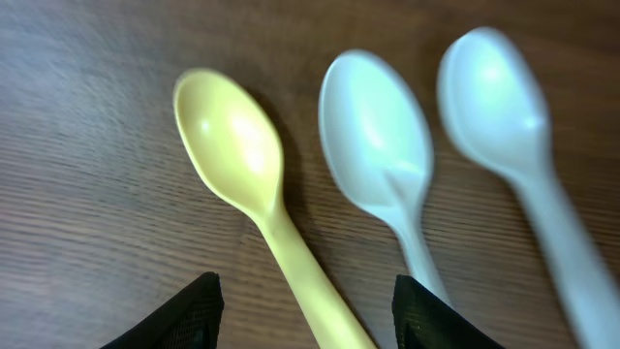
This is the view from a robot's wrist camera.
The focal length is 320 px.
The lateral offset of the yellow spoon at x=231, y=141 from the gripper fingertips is 28 mm left.
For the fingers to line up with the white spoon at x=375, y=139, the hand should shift 25 mm right.
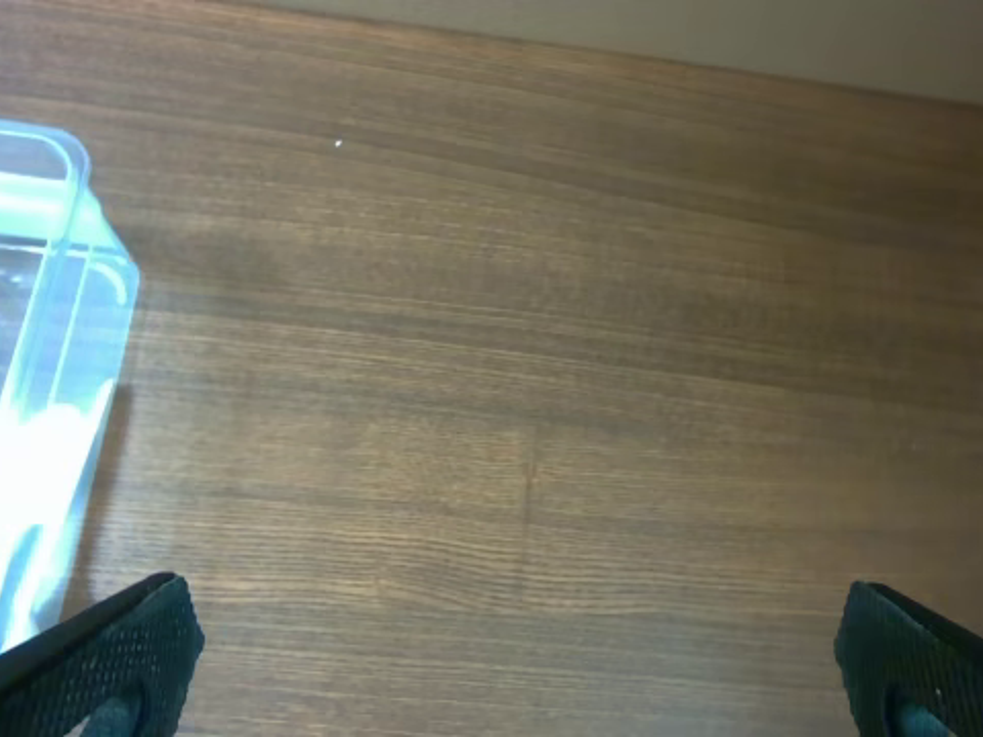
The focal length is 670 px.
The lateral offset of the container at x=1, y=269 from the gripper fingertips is 286 mm left.
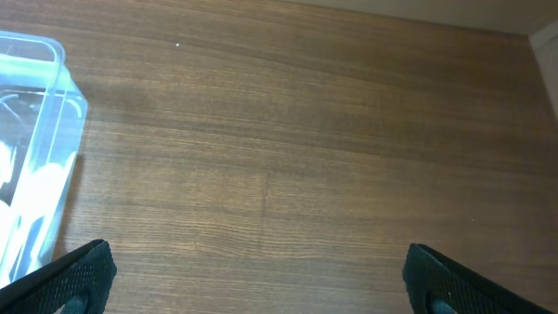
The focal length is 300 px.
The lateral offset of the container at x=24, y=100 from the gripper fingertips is 286 mm left.
